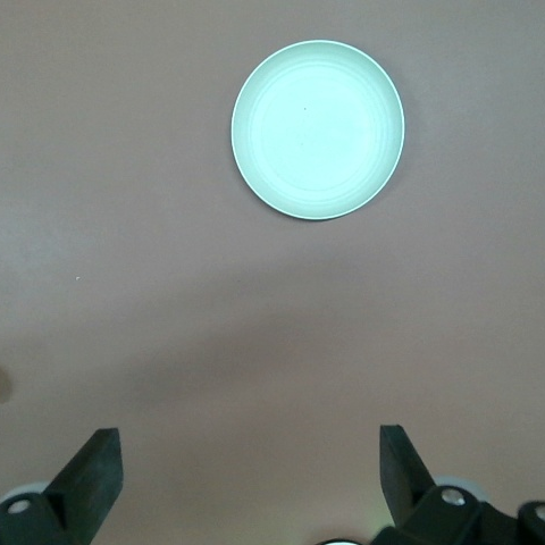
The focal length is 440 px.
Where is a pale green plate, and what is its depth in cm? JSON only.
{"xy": [318, 110], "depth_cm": 57.9}
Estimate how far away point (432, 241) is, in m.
0.606
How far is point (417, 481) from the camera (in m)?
0.114
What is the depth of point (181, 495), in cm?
69.5
